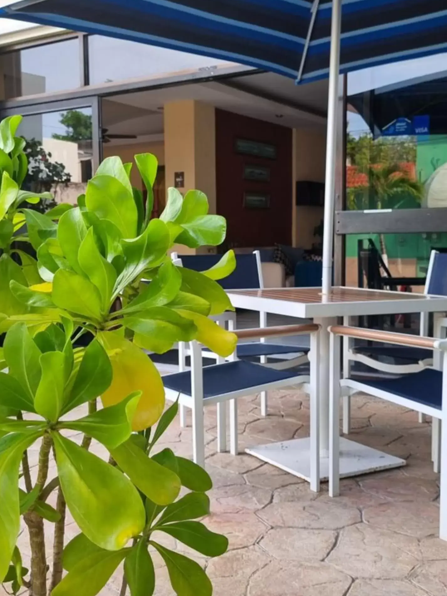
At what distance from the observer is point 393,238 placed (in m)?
4.07

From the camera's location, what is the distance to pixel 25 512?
2.13 feet

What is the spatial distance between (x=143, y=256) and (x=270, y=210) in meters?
10.1

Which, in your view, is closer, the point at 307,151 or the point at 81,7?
the point at 81,7

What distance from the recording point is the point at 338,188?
13.8 feet

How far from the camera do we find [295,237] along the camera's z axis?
10936 mm

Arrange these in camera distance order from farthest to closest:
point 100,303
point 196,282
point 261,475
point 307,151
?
point 307,151
point 261,475
point 196,282
point 100,303

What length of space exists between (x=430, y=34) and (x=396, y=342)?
1819 mm

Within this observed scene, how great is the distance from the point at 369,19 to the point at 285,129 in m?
8.04

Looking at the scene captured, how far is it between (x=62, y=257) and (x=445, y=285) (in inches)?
109

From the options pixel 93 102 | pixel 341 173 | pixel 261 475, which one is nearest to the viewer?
pixel 261 475

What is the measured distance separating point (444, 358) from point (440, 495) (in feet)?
1.52

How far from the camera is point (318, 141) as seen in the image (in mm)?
11573

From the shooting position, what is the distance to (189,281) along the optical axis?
0.69 m

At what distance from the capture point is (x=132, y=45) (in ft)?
15.9

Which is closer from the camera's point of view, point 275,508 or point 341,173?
point 275,508

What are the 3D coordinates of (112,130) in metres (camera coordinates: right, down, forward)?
(-1.79, -2.69, 10.24)

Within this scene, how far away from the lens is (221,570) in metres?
1.84

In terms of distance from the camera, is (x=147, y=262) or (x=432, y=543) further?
(x=432, y=543)

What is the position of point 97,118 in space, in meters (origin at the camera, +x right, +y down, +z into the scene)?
(-1.00, -1.42, 5.04)

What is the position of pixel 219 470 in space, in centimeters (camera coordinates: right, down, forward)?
(-2, 72, 266)

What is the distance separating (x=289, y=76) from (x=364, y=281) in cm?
137

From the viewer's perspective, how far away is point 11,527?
48cm
